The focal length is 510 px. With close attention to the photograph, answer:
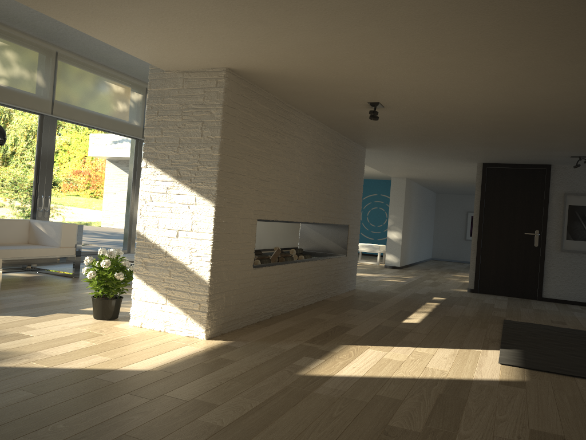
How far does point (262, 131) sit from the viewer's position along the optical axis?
4.20 meters

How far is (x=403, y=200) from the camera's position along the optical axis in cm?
1079

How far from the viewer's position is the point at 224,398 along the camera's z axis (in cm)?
251

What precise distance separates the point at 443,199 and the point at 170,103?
1224cm

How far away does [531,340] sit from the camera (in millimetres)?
4386

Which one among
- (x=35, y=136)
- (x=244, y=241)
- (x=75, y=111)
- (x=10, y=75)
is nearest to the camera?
(x=244, y=241)

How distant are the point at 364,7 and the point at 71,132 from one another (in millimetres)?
6177

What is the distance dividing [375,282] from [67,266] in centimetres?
454

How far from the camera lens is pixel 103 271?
3.98 m

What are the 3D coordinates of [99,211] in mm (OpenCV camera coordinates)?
(-3074, -37, 8076)

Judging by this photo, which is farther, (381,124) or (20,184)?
(20,184)

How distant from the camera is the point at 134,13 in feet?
9.02

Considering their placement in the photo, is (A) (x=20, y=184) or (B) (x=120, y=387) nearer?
(B) (x=120, y=387)

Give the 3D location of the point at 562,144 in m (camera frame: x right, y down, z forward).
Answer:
(3.00, -0.76, 5.65)

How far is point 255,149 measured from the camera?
4136 mm

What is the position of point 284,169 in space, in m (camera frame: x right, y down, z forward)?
(-0.08, -0.40, 4.63)

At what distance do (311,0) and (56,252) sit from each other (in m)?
4.67

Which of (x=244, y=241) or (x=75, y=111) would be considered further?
(x=75, y=111)

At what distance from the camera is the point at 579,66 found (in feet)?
10.0

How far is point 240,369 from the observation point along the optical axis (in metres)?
3.00

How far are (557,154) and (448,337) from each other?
338 centimetres

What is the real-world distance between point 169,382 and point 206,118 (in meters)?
1.87

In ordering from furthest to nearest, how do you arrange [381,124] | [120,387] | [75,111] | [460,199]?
[460,199] → [75,111] → [381,124] → [120,387]
